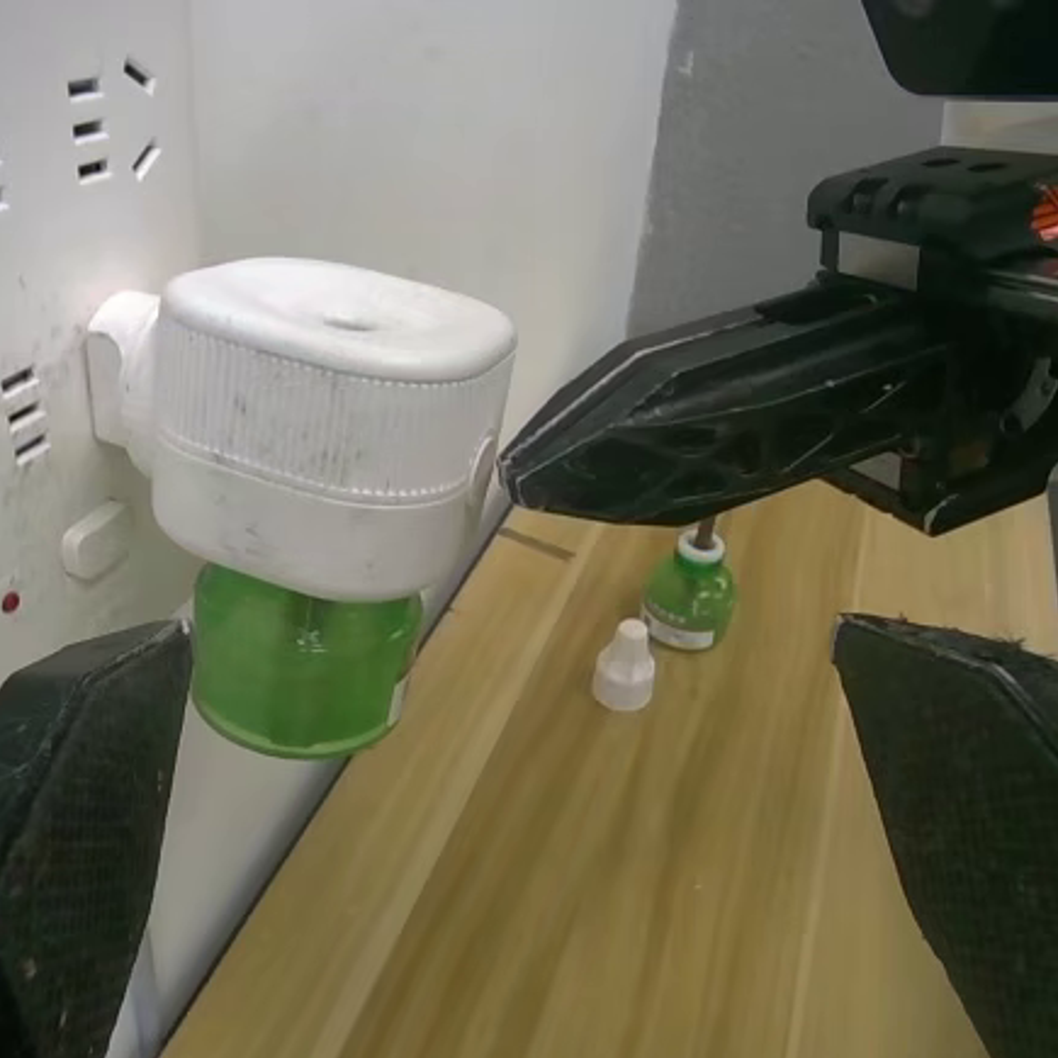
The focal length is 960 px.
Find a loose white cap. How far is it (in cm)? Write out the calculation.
Position in the image: (628, 665)
Opposite edges: (623, 621), (623, 711)
Size in the image = 711 - 621 = 90 px
Physical size ~ 4.2 cm
Distance = focal length * physical size / size in the image = 960 * 4.2 / 90 = 44.8 cm
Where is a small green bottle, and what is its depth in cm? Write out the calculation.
Position in the image: (689, 597)
Opposite edges: (645, 589), (733, 589)
Size in the image = 733 - 645 = 88 px
Physical size ~ 4.2 cm
Distance = focal length * physical size / size in the image = 960 * 4.2 / 88 = 45.8 cm
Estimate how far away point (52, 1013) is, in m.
0.067
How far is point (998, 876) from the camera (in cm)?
7.4
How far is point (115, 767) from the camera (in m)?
0.079
